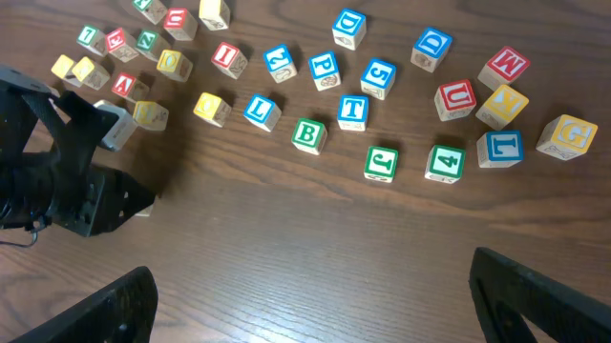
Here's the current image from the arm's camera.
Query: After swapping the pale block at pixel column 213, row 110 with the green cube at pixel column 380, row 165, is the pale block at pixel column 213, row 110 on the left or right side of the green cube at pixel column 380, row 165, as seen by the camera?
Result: right
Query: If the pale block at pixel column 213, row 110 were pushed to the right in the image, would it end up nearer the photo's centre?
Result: yes
